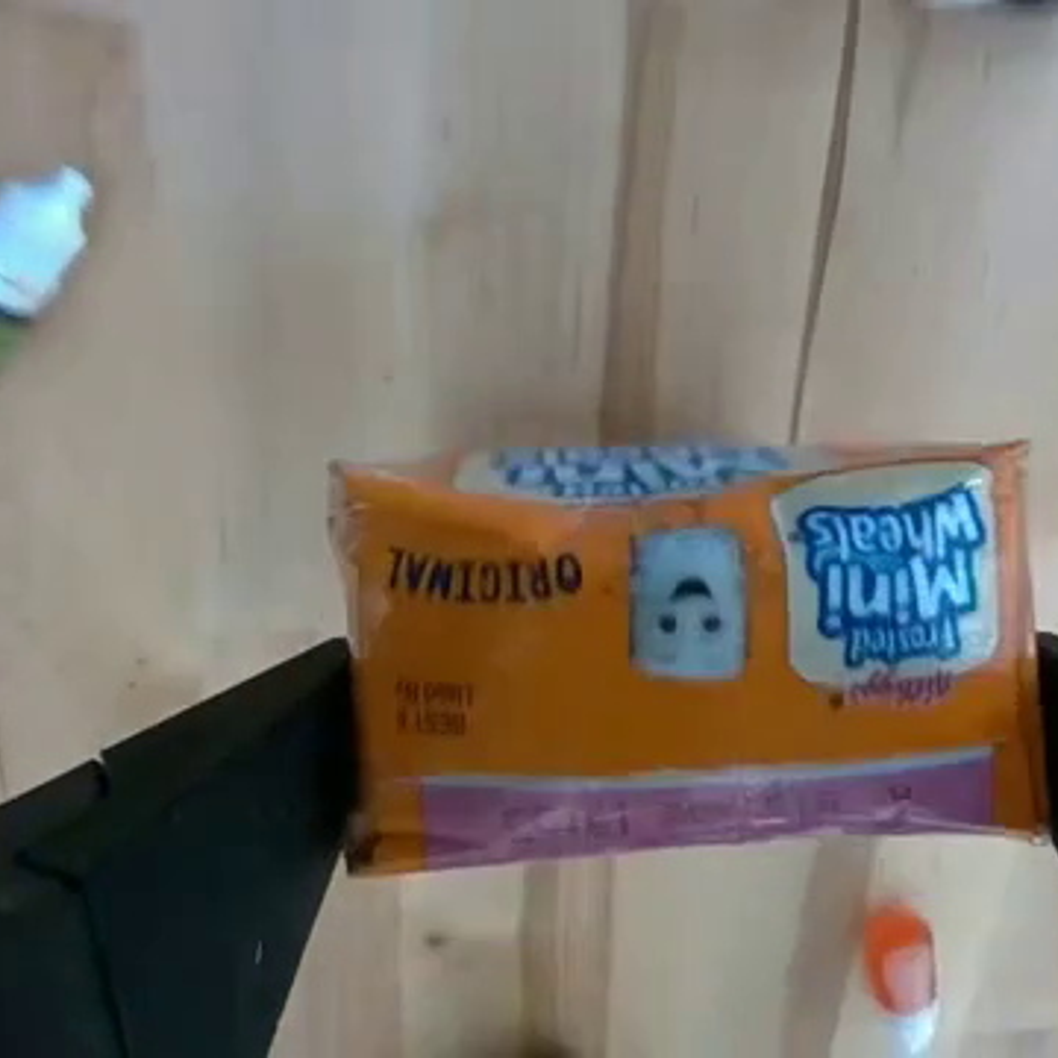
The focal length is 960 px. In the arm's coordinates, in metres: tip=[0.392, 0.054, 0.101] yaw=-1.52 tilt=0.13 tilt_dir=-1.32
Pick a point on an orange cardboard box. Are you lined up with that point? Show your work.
Orange cardboard box: at (689, 692)
Going straight down, the gripper lands at: (718, 690)
Gap right in the picture ≈ -0.007 m
Gap up in the picture ≈ 0.008 m
Picture right, in the arm's axes = (cos(yaw), sin(yaw)) = (cos(-1.52), sin(-1.52)) = (0.051, -0.999)
Picture up, in the arm's axes = (-sin(yaw), cos(yaw)) = (0.999, 0.051)
Move = gap right · picture right + gap up · picture up = -0.007 · (0.051, -0.999) + 0.008 · (0.999, 0.051) = (0.008, 0.007) m
New position = tip + move = (0.392, 0.054) + (0.008, 0.007) = (0.400, 0.061) m
Length of the move = √(0.008² + 0.007²) = 0.011 m
Lined up (within 0.02 m)? 0.011 < 0.02, so yes
